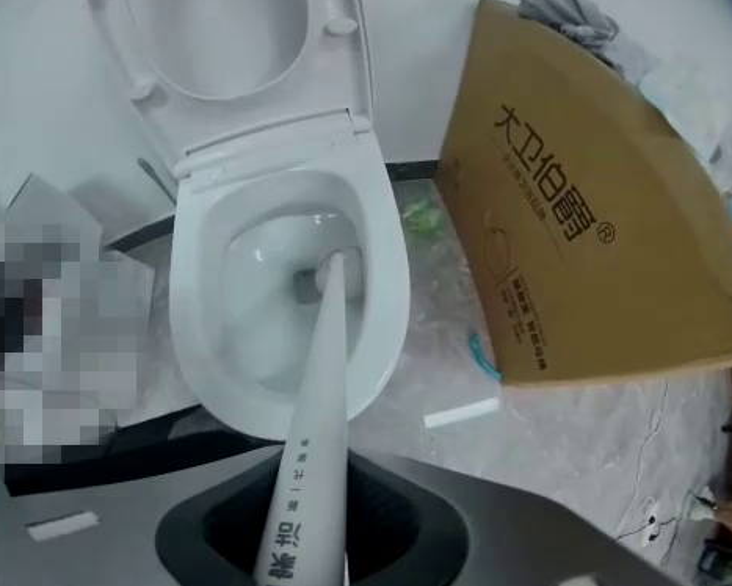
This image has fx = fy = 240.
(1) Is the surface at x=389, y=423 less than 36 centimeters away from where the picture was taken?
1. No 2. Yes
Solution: 1
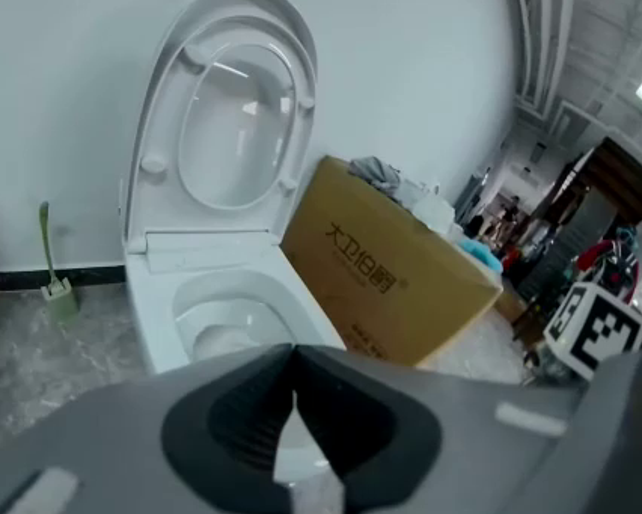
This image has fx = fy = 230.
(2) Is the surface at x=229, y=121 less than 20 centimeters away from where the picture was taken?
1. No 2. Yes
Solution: 1
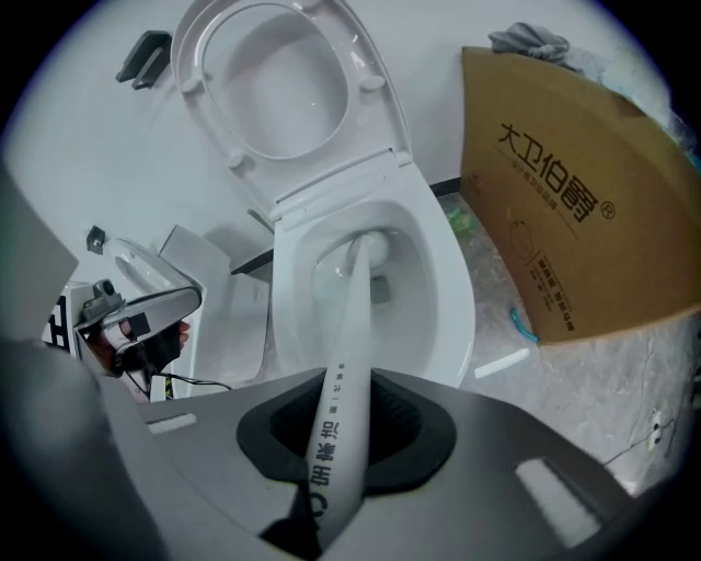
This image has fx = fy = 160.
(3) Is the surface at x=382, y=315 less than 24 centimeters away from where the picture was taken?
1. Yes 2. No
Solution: 2
